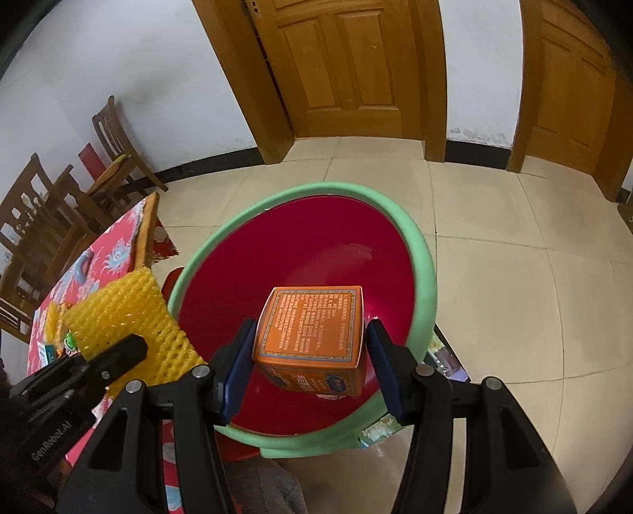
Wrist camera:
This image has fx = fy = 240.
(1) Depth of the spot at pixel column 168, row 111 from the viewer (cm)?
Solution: Around 109.4 centimetres.
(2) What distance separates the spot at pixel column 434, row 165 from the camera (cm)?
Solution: Close to 99.8 centimetres.
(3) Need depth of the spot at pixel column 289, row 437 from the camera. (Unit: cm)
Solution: The camera is 12.8 centimetres from the spot at pixel column 289, row 437.
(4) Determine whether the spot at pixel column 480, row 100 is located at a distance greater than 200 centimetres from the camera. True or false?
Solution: False.
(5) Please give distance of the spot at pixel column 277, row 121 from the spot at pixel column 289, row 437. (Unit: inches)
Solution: Somewhere around 56.3 inches.
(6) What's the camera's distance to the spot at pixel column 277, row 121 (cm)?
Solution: Somewhere near 121.1 centimetres.
